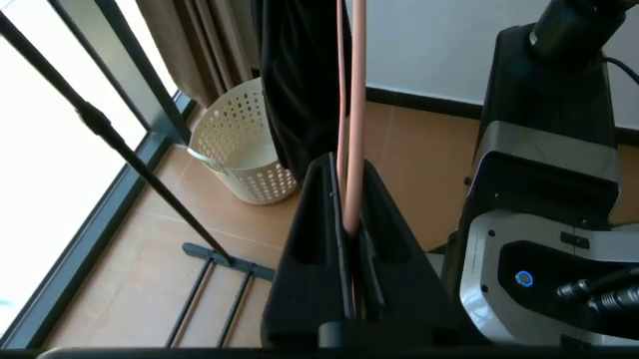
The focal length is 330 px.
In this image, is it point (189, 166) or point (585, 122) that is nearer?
point (585, 122)

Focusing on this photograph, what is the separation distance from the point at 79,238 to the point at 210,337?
691 mm

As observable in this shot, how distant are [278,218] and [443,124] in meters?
0.874

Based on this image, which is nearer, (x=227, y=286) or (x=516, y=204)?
(x=516, y=204)

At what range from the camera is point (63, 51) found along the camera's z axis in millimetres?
1122

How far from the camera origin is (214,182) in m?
1.455

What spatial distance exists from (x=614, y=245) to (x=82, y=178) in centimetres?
158.9

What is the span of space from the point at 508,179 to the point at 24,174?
4.647 feet

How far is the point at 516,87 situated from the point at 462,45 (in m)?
0.964

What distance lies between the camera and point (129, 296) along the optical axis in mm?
1218

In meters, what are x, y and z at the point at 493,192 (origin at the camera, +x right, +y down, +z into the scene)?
(0.209, 0.015, 0.382)

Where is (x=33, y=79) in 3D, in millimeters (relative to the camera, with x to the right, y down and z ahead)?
(-929, -331, 1060)

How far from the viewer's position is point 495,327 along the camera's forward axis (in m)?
0.295

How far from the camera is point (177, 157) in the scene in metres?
1.562

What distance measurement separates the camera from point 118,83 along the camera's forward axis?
127.3 centimetres

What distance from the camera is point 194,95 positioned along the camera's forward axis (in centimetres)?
154.7

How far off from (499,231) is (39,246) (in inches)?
59.04

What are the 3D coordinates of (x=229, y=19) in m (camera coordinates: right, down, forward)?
(-0.341, -0.627, 1.264)

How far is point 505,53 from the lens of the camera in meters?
0.470

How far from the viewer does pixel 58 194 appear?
1227 millimetres

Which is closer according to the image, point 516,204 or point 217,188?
point 516,204
